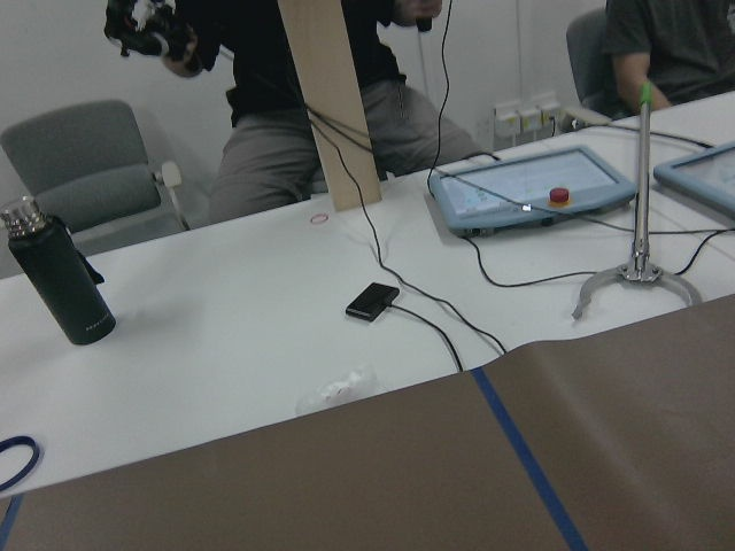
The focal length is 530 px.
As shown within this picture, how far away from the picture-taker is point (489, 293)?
0.63 metres

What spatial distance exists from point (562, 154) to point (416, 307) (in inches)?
16.76

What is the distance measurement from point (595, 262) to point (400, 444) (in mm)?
373

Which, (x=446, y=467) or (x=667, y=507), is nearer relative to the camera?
(x=667, y=507)

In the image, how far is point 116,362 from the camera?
659 millimetres

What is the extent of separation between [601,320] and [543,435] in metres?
0.21

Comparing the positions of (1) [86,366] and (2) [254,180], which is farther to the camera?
(2) [254,180]

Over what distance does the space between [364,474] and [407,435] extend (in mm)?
45

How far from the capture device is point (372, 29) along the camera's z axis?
3.638 ft

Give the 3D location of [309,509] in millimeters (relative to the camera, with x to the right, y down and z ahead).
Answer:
(-41, 164, 377)

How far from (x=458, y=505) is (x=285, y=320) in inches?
14.40

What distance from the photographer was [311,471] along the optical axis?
1.325 ft

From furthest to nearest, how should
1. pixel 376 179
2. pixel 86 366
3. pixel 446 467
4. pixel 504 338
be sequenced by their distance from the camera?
pixel 376 179 → pixel 86 366 → pixel 504 338 → pixel 446 467

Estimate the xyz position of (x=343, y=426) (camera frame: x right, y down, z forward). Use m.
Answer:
(-0.019, 0.122, 0.437)

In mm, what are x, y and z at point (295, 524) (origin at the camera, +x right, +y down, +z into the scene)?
(-50, 171, 370)

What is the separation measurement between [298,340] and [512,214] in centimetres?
34.8

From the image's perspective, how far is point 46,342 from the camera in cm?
72.4

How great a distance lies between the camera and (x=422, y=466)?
1.258 feet

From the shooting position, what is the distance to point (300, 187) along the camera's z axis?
113.5cm

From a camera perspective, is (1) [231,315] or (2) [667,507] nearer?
(2) [667,507]

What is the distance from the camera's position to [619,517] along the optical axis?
32.8 cm

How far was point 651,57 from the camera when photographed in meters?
1.38

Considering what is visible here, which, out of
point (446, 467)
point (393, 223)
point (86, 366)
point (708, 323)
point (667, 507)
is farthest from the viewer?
point (393, 223)
